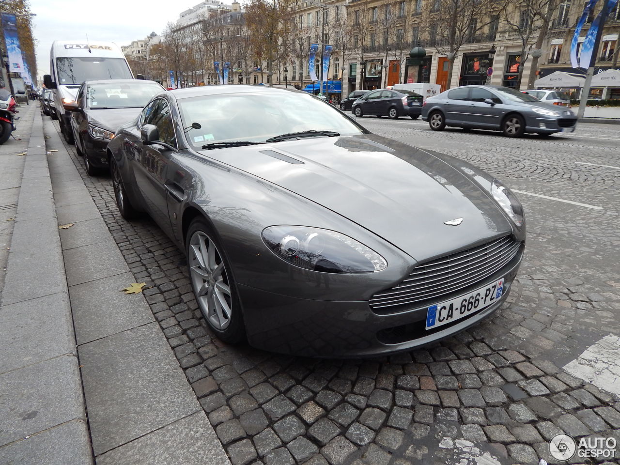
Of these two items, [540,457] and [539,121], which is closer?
[540,457]

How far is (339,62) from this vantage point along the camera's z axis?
5919 cm

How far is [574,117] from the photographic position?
11328 mm

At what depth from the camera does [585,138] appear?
38.1ft

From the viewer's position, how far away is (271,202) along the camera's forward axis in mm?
2072

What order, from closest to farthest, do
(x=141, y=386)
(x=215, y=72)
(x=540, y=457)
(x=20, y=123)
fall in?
(x=540, y=457) → (x=141, y=386) → (x=20, y=123) → (x=215, y=72)

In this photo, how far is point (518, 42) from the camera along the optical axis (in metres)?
38.7

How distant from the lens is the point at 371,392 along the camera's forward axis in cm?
201

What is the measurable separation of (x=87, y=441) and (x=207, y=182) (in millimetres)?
1410

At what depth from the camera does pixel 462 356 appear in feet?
7.39

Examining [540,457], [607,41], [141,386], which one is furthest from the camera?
[607,41]

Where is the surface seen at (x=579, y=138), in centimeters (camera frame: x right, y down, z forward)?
(765, -268, 1174)

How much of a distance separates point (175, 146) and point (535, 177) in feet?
19.0

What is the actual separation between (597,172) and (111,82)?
899 centimetres

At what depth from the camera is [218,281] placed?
7.63ft

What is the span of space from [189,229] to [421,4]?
165 feet

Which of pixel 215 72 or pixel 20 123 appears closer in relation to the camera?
pixel 20 123

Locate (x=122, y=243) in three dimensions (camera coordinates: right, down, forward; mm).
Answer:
(-1885, 109, 4145)

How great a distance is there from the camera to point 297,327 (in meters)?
1.89

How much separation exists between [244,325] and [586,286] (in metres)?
2.54

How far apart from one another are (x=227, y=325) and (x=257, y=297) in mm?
442

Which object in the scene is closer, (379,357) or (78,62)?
(379,357)

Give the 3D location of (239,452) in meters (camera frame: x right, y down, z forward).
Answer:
(-0.29, 0.91, 1.70)
